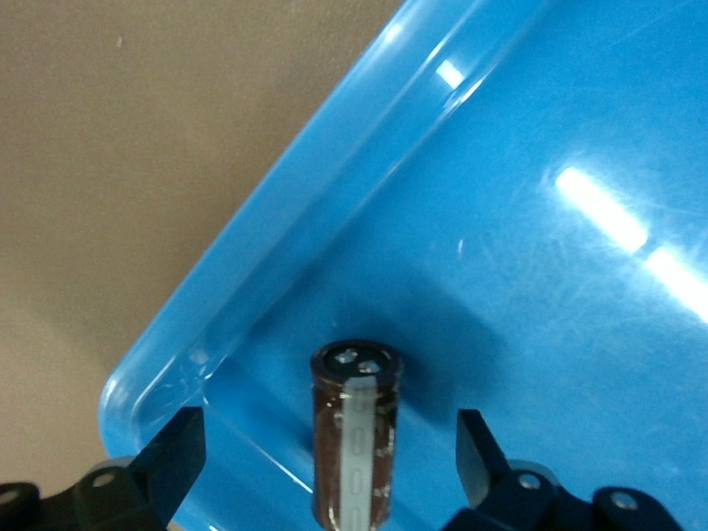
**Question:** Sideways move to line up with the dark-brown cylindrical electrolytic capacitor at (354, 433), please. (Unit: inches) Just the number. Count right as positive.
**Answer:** +0.4

